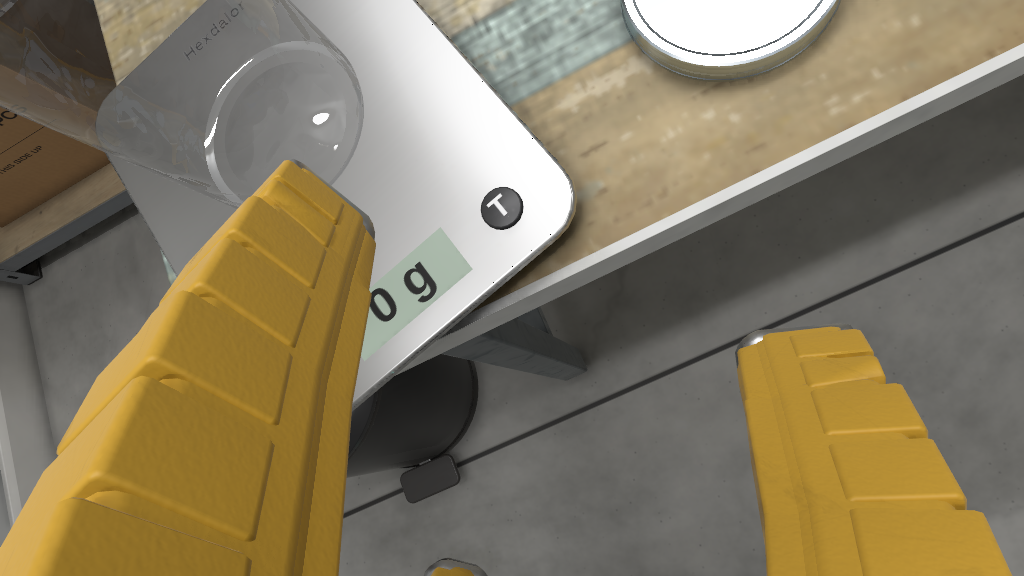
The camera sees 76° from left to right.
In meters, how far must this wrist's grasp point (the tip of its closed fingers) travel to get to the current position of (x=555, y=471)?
0.922

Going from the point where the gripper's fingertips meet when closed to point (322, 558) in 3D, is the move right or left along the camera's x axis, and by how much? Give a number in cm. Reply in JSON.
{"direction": "left", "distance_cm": 1.9}

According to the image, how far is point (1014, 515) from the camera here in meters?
0.847

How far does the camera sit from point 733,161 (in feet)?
0.878

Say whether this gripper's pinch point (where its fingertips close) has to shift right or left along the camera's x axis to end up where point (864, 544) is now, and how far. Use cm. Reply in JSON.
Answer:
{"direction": "right", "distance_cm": 3.9}

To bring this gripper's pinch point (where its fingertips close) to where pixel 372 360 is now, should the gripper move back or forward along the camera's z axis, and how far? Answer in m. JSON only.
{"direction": "forward", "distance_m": 0.143}

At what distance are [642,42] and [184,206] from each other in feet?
0.739

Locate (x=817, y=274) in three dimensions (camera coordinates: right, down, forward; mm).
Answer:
(444, -20, 963)

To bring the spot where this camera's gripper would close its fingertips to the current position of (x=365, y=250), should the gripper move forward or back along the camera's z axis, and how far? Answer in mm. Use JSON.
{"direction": "back", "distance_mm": 21}

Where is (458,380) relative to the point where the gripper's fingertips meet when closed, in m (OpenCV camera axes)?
(-0.082, 0.114, 0.860)

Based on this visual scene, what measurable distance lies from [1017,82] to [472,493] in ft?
3.270

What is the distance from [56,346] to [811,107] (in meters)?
1.500

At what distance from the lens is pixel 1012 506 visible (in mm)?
850

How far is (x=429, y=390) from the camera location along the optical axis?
2.906 feet

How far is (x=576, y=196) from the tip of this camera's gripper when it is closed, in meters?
0.150

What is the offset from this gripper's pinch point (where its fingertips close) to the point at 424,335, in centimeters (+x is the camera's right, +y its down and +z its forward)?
(-3.7, -0.6, 13.8)

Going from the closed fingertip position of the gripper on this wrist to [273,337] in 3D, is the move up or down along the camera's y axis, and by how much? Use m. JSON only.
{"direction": "up", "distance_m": 0.020}

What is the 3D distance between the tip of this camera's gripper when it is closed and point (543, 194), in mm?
149

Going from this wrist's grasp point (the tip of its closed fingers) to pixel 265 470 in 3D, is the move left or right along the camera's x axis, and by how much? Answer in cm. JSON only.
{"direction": "left", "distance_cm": 2.4}

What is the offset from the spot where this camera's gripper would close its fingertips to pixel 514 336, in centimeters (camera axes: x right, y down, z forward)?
(0.1, 2.2, 51.2)
